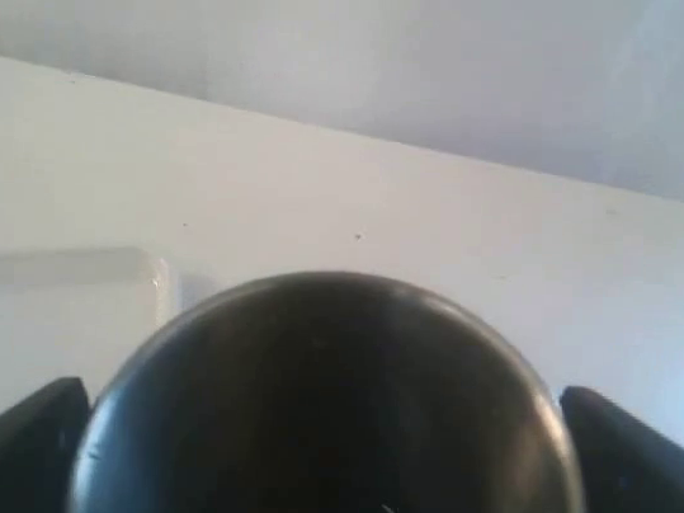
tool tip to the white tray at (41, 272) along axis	7.7 in
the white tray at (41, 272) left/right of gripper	Left
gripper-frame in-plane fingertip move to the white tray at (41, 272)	Left 5.4 in / down 1.3 in
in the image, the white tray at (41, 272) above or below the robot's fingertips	Above
